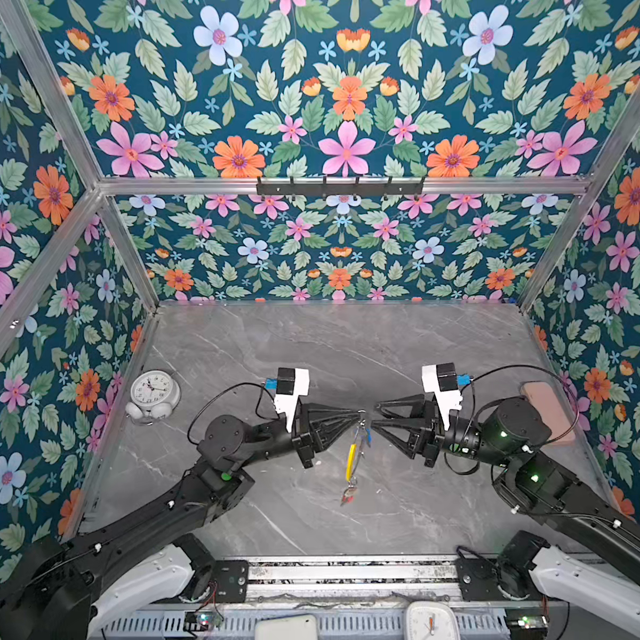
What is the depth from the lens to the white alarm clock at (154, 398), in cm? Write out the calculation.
Real span ~ 12.1 cm
Opposite edges: (130, 389), (177, 406)
Span in pixels = sqrt((177 - 130)**2 + (406 - 389)**2) = 50 px
Focal length ~ 390 px
Distance from the camera = focal length * real span / span in pixels = 390 * 12.1 / 50 = 94.4 cm
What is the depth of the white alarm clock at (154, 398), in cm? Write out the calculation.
Real span ~ 13.7 cm
Opposite edges: (145, 424), (163, 371)
Span in pixels = sqrt((163 - 145)**2 + (424 - 371)**2) = 56 px
Distance from the camera = focal length * real span / span in pixels = 390 * 13.7 / 56 = 95.4 cm
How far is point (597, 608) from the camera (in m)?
0.555
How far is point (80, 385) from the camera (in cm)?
92.5
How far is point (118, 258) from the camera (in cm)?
108.9
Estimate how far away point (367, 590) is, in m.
0.749
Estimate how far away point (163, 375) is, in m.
1.007
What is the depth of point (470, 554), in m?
0.773
